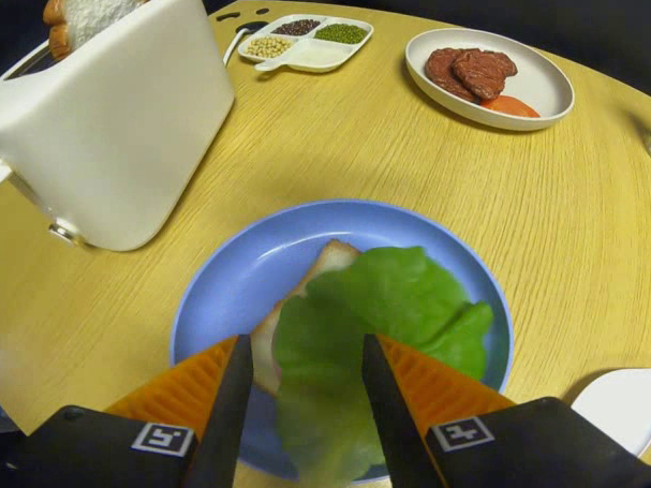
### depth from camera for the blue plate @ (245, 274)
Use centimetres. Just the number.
22.9

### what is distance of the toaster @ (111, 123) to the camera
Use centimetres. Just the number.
17.4

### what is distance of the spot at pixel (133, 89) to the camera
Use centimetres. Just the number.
18.0

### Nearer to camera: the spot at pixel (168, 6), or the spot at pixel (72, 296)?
spot at pixel (168, 6)

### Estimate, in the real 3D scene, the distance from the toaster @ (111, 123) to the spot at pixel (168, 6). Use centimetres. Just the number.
11.0

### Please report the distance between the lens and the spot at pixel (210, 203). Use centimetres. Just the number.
27.9

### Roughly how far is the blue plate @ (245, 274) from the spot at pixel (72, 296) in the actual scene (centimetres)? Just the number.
16.1

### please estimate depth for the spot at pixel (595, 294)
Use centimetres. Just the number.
21.4

